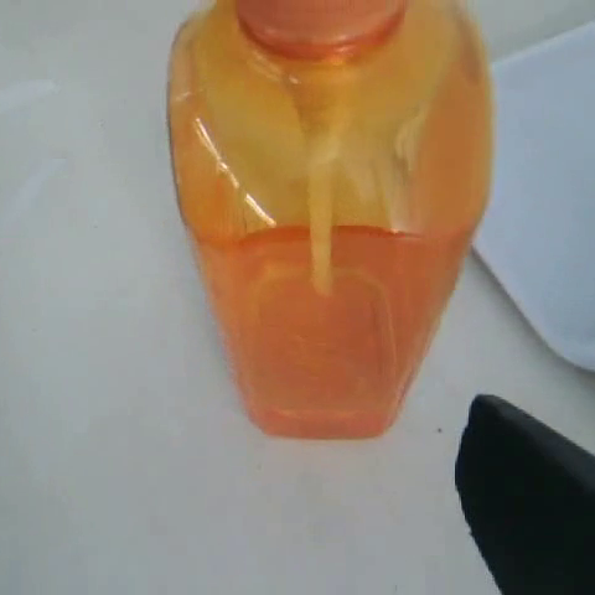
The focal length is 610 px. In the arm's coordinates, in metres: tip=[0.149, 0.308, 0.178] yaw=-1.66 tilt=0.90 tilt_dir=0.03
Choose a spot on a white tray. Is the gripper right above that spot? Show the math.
White tray: pixel (550, 241)
Spot straight below the gripper: (271, 547)
Offset right in the image ≈ 0.156 m
Offset up in the image ≈ 0.152 m
Image right, in the arm's axes = (cos(yaw), sin(yaw)) = (cos(-1.66), sin(-1.66)) = (-0.089, -0.996)
Image up, in the arm's axes = (-sin(yaw), cos(yaw)) = (0.996, -0.089)
Move = offset right × image right + offset up × image up = 0.156 × (-0.089, -0.996) + 0.152 × (0.996, -0.089) = (0.138, -0.169) m
Goal = tip + move = (0.149, 0.308) + (0.138, -0.169) = (0.287, 0.139) m
Distance to move = √(0.138² + (-0.169)²) = 0.218 m
Lined up (within 0.02 m)? 0.218 ≥ 0.02, so no
